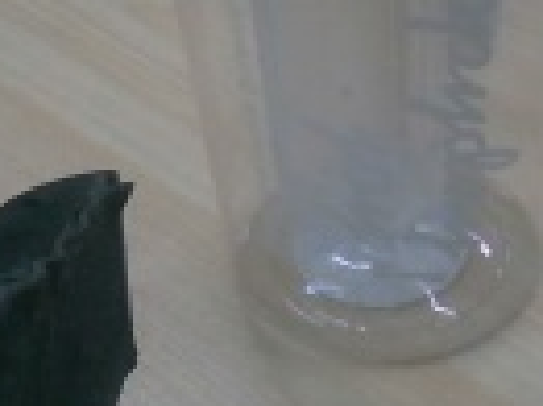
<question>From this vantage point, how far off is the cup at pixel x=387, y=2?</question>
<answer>13.6 cm</answer>
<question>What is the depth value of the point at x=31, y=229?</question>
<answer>8.5 cm</answer>
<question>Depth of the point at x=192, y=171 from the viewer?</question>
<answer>23.7 cm</answer>
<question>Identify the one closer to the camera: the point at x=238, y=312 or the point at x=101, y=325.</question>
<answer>The point at x=101, y=325</answer>
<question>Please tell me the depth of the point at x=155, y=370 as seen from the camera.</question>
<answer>18.9 cm</answer>
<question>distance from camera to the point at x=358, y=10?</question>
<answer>13.7 cm</answer>
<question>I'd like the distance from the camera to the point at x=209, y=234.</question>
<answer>21.8 cm</answer>
